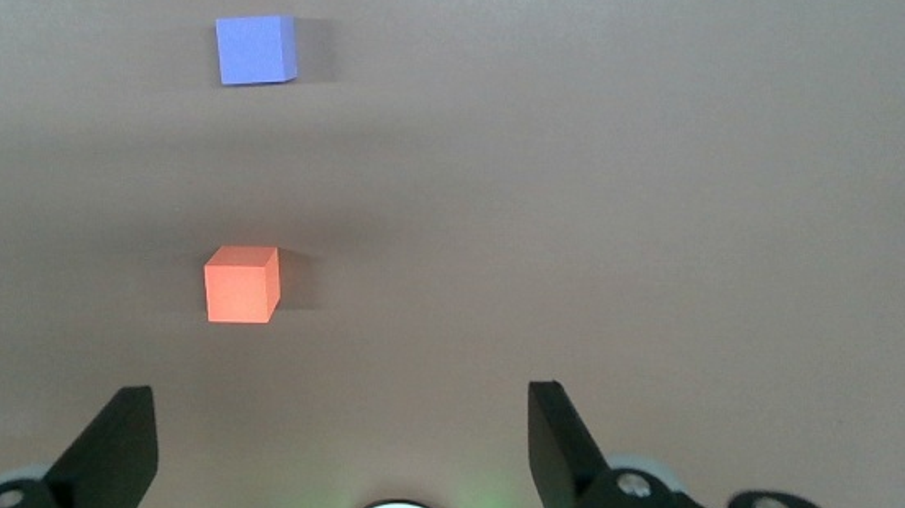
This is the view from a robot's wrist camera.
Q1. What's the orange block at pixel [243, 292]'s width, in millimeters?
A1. It's about 74 mm across.

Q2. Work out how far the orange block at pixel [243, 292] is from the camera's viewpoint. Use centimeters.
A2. Its depth is about 63 cm.

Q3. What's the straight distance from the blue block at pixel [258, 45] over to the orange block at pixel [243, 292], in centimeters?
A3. That's roughly 25 cm.

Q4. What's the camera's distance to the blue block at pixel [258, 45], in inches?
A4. That's 23 in.

